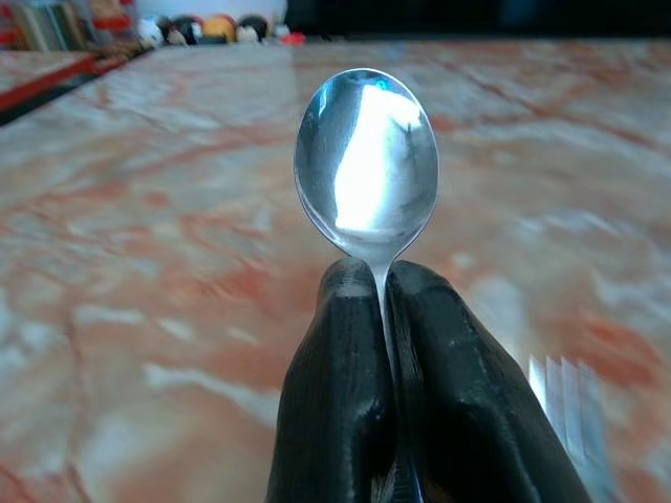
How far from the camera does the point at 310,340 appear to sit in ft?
0.229

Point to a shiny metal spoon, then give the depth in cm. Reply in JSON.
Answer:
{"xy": [366, 158], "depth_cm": 11.7}

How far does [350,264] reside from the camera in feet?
0.303

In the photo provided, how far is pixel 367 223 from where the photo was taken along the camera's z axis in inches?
4.50

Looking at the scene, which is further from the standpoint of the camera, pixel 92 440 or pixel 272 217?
pixel 272 217

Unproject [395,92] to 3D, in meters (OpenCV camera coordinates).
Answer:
(0.018, -0.044, 0.119)

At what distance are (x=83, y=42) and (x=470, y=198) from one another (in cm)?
123.9

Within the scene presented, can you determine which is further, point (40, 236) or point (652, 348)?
point (40, 236)

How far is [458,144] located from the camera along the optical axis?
35.3 cm

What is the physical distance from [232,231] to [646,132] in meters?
0.355

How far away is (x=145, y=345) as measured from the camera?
0.641ft

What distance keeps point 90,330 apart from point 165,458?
85 mm

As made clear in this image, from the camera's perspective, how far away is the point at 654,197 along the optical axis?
10.91 inches

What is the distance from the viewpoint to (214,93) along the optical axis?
0.498 meters

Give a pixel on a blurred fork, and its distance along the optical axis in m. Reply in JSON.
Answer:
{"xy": [566, 402], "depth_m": 0.160}

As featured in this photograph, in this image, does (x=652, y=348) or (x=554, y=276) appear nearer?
(x=652, y=348)

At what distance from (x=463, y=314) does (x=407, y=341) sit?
1.1cm

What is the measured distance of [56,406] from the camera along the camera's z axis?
0.172 m

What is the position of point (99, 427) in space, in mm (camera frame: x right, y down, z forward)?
(-90, 69, 163)
